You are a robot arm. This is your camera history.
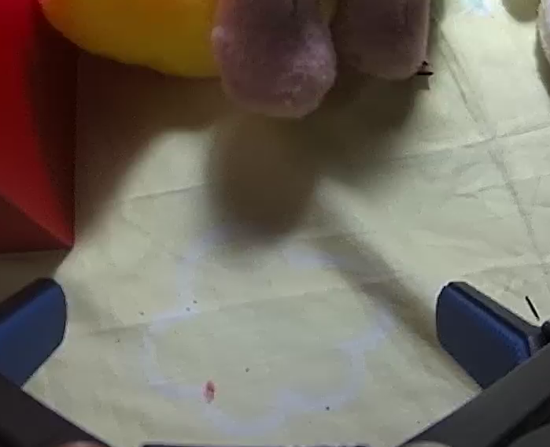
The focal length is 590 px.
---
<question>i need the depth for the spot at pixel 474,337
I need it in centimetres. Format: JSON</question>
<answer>{"estimate_cm": 12.1}</answer>
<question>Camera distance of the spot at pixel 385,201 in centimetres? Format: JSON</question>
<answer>{"estimate_cm": 22.9}</answer>
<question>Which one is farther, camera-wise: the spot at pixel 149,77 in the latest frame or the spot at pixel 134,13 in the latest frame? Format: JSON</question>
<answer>{"estimate": "spot at pixel 149,77 in the latest frame"}</answer>
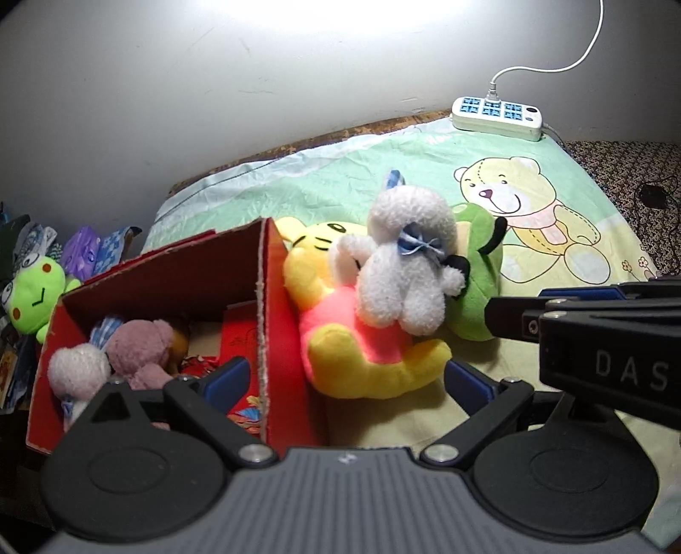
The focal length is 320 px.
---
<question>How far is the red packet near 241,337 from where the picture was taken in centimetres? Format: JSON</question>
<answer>{"estimate_cm": 27.9}</answer>
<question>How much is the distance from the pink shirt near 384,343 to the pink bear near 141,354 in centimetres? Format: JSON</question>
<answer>{"estimate_cm": 21.1}</answer>
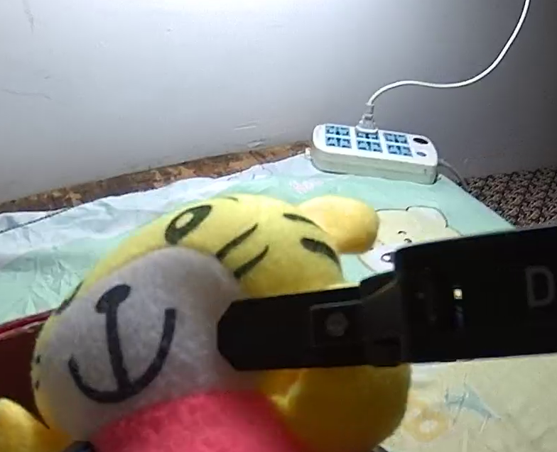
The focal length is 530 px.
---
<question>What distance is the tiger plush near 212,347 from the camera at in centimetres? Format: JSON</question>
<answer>{"estimate_cm": 13.2}</answer>
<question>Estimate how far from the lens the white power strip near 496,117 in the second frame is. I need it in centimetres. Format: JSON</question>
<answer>{"estimate_cm": 45.2}</answer>
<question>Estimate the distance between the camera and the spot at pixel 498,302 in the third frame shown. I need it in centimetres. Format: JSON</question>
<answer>{"estimate_cm": 7.4}</answer>
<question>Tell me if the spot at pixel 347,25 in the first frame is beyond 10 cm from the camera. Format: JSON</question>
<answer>{"estimate": true}</answer>
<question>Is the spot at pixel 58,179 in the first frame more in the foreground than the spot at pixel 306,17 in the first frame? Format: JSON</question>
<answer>{"estimate": false}</answer>
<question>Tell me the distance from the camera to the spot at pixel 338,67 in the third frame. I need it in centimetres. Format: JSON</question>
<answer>{"estimate_cm": 75.0}</answer>
